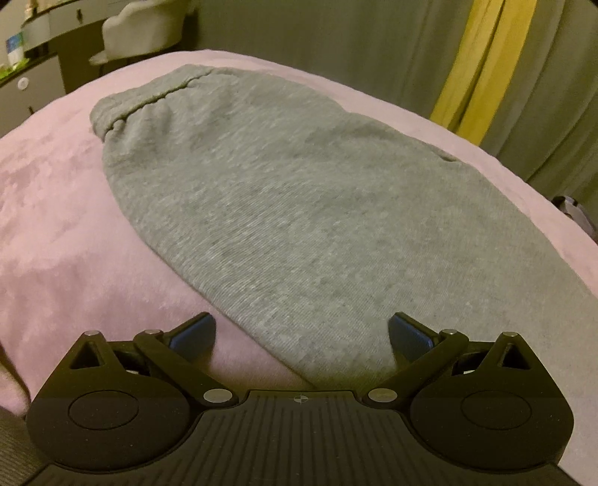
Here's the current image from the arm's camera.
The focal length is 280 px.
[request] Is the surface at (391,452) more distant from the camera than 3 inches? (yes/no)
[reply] No.
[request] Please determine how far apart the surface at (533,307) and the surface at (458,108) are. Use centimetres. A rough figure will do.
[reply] Straight line: 104 centimetres.
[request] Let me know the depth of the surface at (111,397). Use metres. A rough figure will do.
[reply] The surface at (111,397) sits about 0.05 metres away.
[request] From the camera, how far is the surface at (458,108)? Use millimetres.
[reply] Somewhere near 883 millimetres.
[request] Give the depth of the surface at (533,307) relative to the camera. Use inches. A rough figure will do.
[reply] Roughly 6 inches from the viewpoint.
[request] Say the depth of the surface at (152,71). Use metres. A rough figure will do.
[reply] Close to 0.37 metres.
